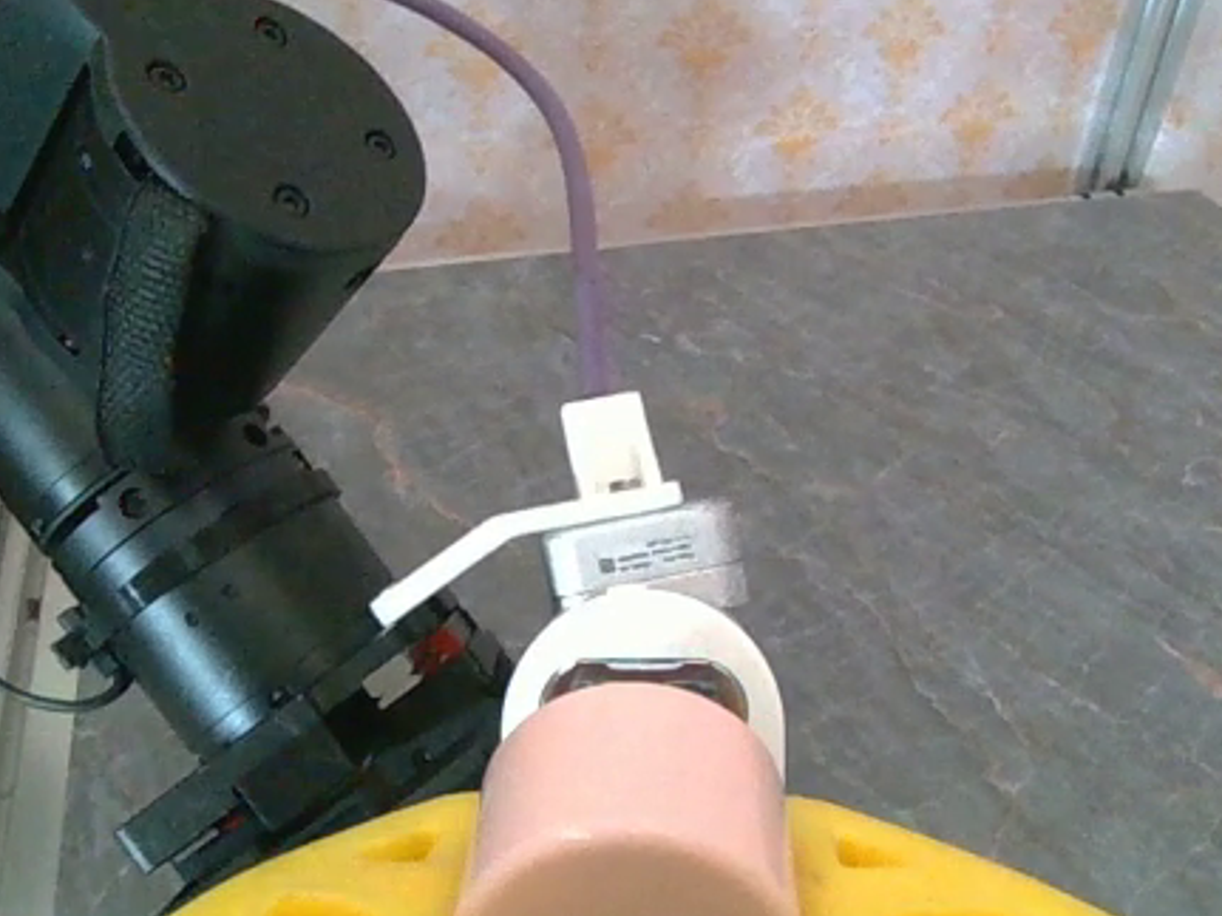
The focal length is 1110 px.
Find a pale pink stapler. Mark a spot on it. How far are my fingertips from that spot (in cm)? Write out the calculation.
Where the fingertips would meet: pixel (656, 855), depth ≈ 9.3 cm
Pale pink stapler: pixel (628, 857), depth ≈ 6.3 cm
Forward = object depth − fingertip depth = 6.3 − 9.3 = -3.0 cm
Right of the fingertips ≈ -0.2 cm
Down from the fingertips ≈ -1.1 cm
Straight-line distance = √(forward² + right² + down²) = √((-3.0)² + (-0.2)² + (-1.1)²) = 3.2 cm
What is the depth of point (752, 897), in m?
0.064
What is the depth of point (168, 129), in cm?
17.3
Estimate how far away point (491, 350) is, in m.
0.561
